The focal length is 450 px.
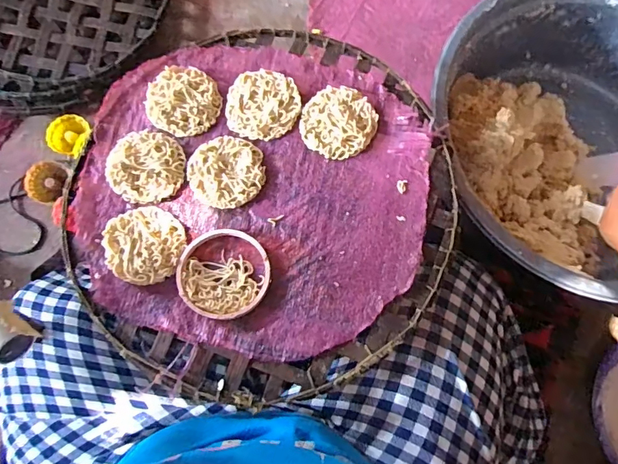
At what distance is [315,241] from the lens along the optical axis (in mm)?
452

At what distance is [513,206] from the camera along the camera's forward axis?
557 millimetres

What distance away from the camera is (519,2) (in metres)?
0.575

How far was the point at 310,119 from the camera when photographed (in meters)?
0.473

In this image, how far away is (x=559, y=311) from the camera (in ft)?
2.010

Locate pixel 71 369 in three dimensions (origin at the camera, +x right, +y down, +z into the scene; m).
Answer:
(-0.243, 0.140, 0.464)

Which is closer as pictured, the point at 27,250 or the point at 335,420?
the point at 335,420

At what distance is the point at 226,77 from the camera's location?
49.4 centimetres

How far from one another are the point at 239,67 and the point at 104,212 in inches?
8.28

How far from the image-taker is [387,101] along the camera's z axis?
481mm

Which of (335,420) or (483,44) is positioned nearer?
(335,420)

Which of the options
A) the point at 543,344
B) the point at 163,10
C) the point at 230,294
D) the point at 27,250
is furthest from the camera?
the point at 163,10

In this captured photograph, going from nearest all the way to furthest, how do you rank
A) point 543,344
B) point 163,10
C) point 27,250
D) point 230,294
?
point 230,294 < point 543,344 < point 27,250 < point 163,10

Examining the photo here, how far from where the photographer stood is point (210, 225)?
1.504ft

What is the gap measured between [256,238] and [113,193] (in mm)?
152

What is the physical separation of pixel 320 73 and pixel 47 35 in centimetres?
47.1

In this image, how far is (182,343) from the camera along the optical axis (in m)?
0.428

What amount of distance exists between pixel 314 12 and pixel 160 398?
2.072 feet

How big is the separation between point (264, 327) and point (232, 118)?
21.8 centimetres

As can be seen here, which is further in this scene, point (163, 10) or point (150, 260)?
point (163, 10)

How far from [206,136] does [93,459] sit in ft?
1.124

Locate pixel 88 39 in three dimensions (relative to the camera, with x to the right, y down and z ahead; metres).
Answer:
(-0.340, -0.296, 0.700)

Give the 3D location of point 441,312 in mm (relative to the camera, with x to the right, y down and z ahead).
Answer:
(138, 83, 472)
